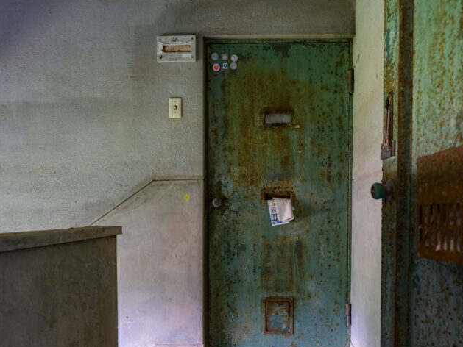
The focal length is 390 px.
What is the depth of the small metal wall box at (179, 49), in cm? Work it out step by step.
Edge pixels: (156, 49), (196, 49)
Actual size ≈ 29.9 cm
Size in pixels = 196 − 156 = 40 px
Distance = focal length × actual size ÷ size in pixels = 390 × 29.9 ÷ 40 = 291.5 cm
